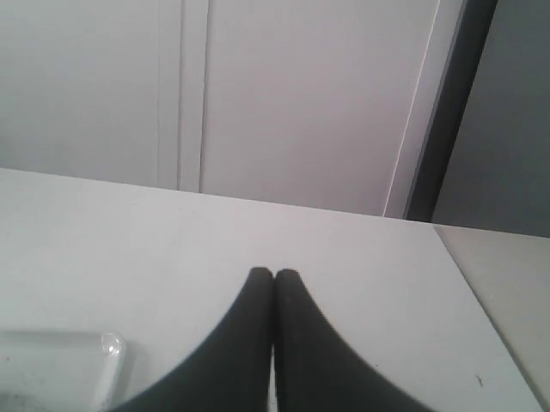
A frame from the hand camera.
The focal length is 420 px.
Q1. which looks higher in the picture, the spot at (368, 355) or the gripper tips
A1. the gripper tips

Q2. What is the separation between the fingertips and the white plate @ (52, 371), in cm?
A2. 36.9

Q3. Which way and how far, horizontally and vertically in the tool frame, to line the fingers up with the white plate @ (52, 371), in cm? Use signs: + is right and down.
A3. [-20.1, 22.5]

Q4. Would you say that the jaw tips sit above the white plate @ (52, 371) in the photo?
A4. yes

